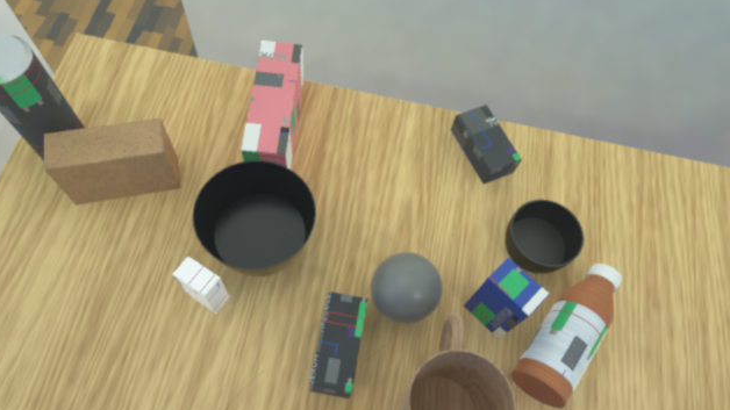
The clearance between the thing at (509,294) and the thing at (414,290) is 0.029 m.
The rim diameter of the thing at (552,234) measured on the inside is 0.070 m.
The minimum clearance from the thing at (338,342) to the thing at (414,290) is 0.006 m.
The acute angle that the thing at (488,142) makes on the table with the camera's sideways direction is 65°.
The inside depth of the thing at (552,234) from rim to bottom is 0.030 m.
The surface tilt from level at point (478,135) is 1°.
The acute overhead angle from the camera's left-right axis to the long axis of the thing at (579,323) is 53°.
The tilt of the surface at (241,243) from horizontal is 0°.
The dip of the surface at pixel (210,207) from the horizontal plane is 77°.
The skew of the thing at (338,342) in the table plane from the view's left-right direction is 81°.
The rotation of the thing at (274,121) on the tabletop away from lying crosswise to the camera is 86°.
